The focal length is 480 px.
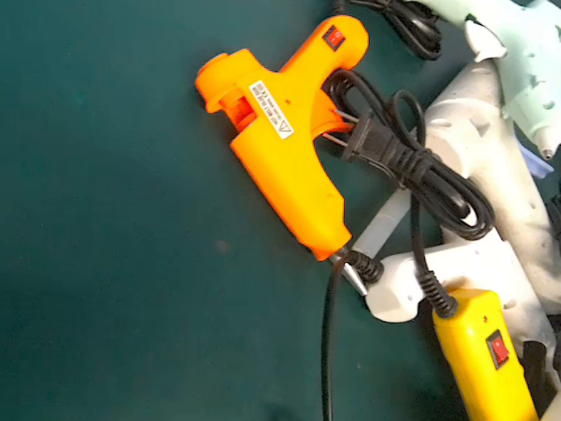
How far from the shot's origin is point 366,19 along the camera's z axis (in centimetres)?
28.6

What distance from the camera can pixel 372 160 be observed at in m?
0.225

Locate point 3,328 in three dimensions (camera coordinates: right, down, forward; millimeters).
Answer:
(-93, 37, 160)

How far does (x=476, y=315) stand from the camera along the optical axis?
21.8 centimetres

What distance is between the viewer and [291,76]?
0.217 metres

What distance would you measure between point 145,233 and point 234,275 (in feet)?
0.136

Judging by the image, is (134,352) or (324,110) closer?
(134,352)

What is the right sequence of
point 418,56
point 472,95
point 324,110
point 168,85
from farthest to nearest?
point 418,56, point 472,95, point 324,110, point 168,85

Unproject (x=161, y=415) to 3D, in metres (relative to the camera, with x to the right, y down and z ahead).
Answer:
(-0.044, 0.069, 0.179)

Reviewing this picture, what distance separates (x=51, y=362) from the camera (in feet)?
0.542

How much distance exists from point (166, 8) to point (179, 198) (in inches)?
3.42

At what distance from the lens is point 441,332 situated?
22.4cm

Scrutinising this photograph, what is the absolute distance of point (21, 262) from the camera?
0.547ft

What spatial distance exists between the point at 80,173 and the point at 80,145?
0.035ft

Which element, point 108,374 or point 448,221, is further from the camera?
point 448,221

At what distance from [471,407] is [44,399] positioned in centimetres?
17.9

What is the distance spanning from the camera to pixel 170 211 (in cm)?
19.7

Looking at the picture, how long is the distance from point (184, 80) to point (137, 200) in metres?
0.058

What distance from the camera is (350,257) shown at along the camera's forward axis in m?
0.210

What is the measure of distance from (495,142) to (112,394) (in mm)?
217

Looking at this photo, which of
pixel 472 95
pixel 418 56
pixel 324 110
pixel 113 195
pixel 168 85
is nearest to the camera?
pixel 113 195

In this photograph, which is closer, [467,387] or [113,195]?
[113,195]

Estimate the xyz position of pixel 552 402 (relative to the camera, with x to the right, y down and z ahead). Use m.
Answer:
(0.126, 0.083, 0.236)
